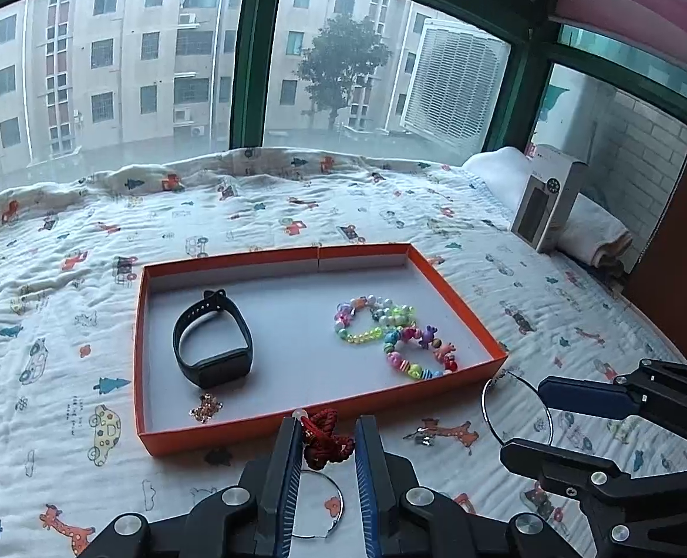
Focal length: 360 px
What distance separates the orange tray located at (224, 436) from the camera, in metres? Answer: The orange tray located at (224, 436) sits about 0.210 metres away.
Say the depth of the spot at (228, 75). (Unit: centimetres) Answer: The depth is 50.9 centimetres.
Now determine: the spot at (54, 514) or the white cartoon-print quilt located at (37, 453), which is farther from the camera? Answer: The white cartoon-print quilt located at (37, 453) is further away.
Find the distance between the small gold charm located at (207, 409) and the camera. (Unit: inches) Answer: Estimated at 9.3 inches.
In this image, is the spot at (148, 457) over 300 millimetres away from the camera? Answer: No.
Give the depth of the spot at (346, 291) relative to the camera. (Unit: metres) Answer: Roughly 0.382 metres.
